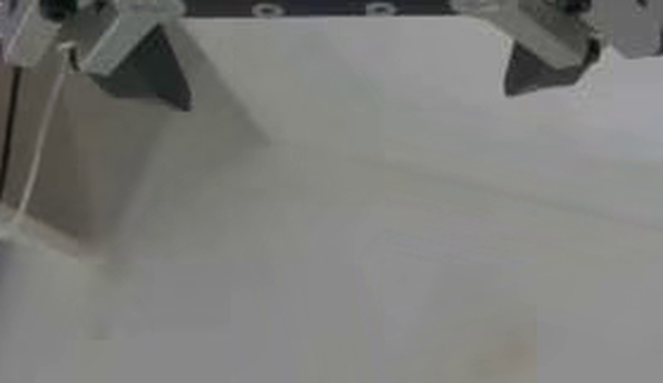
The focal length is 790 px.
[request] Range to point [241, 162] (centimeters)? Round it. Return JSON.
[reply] {"estimate_cm": 77}
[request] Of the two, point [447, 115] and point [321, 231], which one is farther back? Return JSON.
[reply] {"estimate": "point [321, 231]"}
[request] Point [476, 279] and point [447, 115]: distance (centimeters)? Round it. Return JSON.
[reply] {"estimate_cm": 19}
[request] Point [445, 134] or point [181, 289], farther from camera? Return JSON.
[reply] {"estimate": "point [181, 289]"}
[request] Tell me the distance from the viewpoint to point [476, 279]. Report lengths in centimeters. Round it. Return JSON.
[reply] {"estimate_cm": 69}
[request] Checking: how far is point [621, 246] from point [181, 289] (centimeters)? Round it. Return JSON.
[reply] {"estimate_cm": 41}
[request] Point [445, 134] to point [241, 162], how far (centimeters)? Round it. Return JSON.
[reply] {"estimate_cm": 24}
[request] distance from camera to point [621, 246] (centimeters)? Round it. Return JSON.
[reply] {"estimate_cm": 67}
